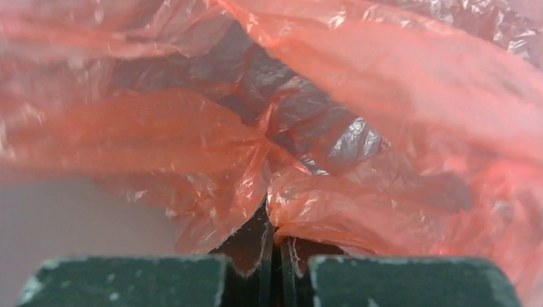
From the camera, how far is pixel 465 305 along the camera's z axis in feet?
0.10

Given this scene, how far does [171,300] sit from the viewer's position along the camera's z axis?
1.20 inches

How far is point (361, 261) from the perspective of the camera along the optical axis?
0.03 m

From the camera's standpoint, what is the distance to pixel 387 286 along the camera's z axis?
1.20 inches

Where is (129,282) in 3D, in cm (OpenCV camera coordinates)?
(-1.4, 1.2, 3.2)

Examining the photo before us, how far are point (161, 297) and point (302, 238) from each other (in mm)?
62

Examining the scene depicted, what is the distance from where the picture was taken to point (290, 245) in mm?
84

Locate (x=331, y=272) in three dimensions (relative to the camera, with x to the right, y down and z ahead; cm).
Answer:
(0.6, 1.2, 3.2)

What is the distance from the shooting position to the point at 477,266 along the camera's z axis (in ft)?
0.10

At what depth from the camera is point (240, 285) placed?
4.3 cm

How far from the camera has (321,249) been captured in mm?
81

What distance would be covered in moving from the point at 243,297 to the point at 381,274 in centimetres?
2.2

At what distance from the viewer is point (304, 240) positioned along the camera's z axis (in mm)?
87

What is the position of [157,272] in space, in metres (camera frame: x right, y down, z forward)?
(-0.011, 0.012, 0.033)
